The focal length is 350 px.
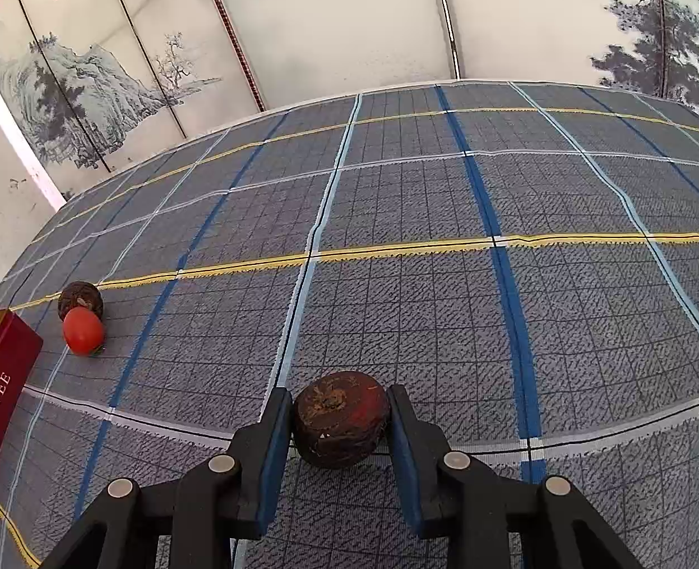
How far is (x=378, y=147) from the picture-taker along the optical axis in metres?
0.284

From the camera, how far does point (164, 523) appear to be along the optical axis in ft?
0.181

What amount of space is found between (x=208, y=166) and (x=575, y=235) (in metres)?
0.380

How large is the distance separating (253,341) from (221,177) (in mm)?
235

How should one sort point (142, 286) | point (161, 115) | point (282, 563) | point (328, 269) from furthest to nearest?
1. point (161, 115)
2. point (142, 286)
3. point (328, 269)
4. point (282, 563)

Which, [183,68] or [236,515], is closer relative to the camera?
[236,515]

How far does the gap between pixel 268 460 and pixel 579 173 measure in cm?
25.8

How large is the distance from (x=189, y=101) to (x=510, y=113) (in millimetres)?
1025

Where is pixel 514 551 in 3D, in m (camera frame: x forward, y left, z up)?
(0.080, -0.057, -0.088)

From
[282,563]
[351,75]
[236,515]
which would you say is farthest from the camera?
[351,75]

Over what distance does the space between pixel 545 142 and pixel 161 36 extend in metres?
1.119

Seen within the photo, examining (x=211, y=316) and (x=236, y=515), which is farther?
(x=211, y=316)

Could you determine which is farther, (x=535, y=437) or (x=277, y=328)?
(x=277, y=328)

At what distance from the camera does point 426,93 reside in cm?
37.8

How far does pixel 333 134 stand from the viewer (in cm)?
33.2

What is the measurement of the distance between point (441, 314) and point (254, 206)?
179mm

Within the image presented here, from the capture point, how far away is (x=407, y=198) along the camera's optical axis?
0.218m

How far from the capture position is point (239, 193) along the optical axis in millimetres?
288

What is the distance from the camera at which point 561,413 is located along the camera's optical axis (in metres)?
0.104

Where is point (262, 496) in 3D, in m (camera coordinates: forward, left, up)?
(0.065, 0.019, -0.047)

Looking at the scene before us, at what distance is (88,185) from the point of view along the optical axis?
1298 millimetres

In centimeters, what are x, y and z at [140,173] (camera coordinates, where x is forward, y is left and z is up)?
(47.9, 34.5, 19.1)

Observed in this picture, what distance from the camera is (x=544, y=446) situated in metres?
0.098
